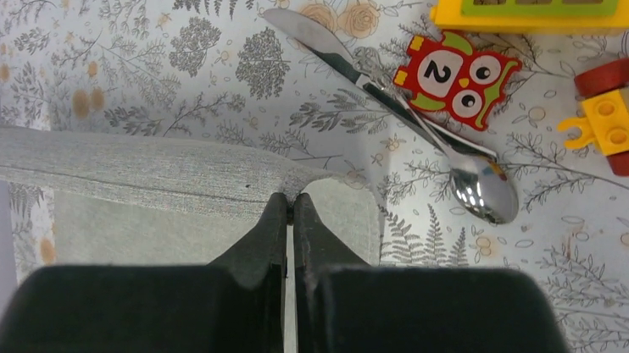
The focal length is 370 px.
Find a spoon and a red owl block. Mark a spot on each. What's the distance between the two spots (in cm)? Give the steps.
Spoon: pixel (483, 189), depth ≈ 24.9 cm
Red owl block: pixel (455, 78), depth ≈ 23.7 cm
Offset in the image plane ≈ 7.7 cm
Depth offset = 24.9 − 23.7 = 1.2 cm
Distance = √(offset in the image plane² + depth offset²) = √(7.7² + 1.2²) = 7.8 cm
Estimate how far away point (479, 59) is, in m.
0.23
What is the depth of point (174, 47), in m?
0.39
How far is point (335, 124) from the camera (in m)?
0.30
